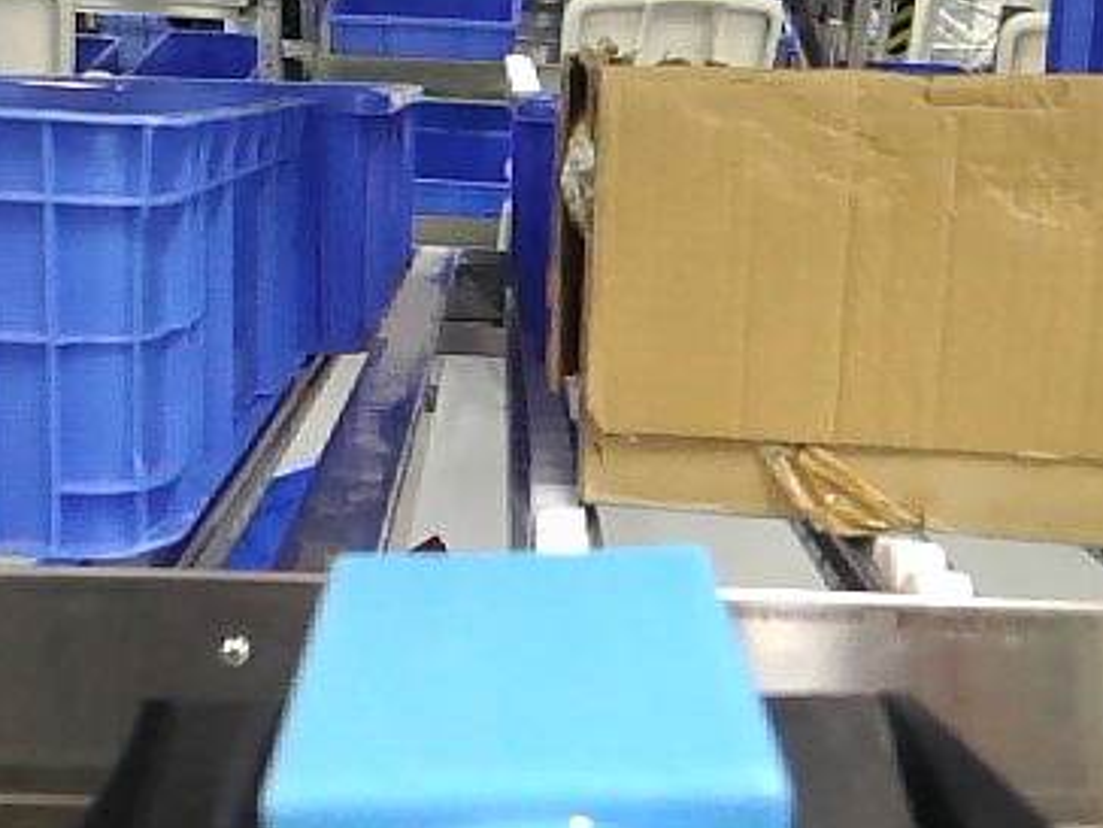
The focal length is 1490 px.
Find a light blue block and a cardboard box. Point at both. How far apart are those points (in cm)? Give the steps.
Light blue block: at (528, 756), depth ~ 8.6 cm
Cardboard box: at (962, 280), depth ~ 59.3 cm
Gap across the image ~ 18.9 cm
Depth gap = 59.3 - 8.6 = 50.7 cm
Total distance = sqrt(gap across the image**2 + depth gap**2) = sqrt(18.9**2 + 50.7**2) = 54.1 cm
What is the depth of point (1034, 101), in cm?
58.7
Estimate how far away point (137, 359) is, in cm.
54.5
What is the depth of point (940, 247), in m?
0.591
